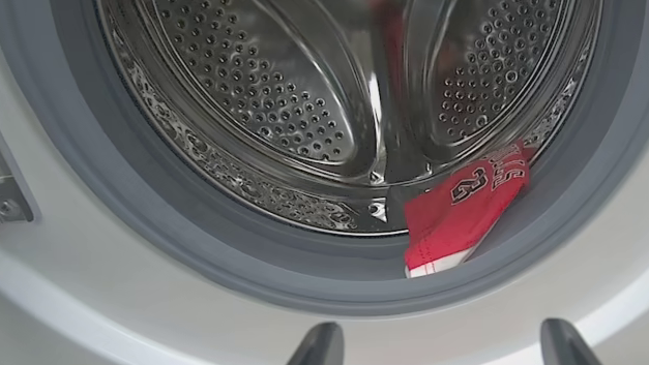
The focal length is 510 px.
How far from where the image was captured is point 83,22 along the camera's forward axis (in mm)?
280

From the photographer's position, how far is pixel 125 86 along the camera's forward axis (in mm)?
308

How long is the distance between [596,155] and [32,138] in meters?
0.28

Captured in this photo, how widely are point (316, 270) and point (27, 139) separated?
0.16m

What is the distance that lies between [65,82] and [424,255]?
0.643 ft

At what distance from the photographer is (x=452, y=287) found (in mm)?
304

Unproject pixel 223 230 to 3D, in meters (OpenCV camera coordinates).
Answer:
(-0.055, 0.028, 0.298)

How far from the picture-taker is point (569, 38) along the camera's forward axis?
27.1 cm

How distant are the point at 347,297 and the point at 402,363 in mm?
65

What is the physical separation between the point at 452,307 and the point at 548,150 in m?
0.11

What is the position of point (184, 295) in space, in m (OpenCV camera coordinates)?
(-0.082, 0.068, 0.314)

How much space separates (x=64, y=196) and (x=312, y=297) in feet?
0.46

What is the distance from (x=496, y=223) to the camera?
286 mm

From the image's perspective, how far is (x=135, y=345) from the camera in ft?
1.05

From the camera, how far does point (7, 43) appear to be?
0.26m

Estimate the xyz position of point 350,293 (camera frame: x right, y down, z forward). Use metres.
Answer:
(0.015, 0.069, 0.313)

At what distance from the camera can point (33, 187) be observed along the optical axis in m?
0.29

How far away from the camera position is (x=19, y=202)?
0.952ft
